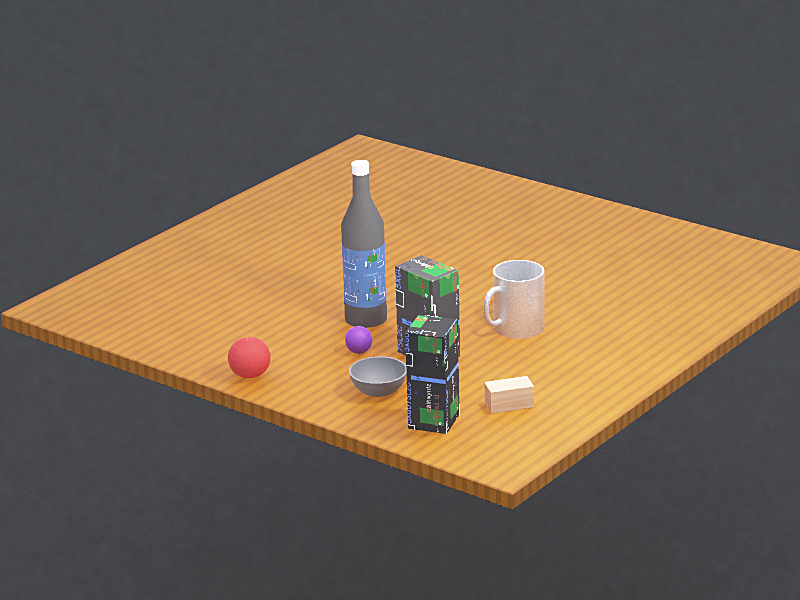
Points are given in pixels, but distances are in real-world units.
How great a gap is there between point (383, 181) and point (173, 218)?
2029mm

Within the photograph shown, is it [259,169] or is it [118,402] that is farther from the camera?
[259,169]

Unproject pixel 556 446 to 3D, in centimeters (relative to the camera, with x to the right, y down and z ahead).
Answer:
(25.3, 23.6, 393.6)

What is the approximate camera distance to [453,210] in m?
4.800

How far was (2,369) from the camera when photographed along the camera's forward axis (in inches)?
238.80

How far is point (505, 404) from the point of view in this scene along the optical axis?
4.040 metres

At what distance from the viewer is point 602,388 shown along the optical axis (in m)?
4.111

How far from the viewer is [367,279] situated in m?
4.302

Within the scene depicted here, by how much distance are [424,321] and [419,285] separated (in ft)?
0.654

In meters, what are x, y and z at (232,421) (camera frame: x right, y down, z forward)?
(-0.398, 0.288, 5.789)

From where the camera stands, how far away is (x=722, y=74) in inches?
306.70

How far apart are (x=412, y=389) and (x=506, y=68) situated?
4.040m

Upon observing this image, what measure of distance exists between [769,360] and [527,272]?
71.58 inches

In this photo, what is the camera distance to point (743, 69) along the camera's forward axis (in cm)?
782.6

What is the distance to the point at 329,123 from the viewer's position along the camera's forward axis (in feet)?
24.608

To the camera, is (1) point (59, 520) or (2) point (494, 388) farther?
(1) point (59, 520)

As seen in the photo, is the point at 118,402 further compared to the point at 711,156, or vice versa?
the point at 711,156

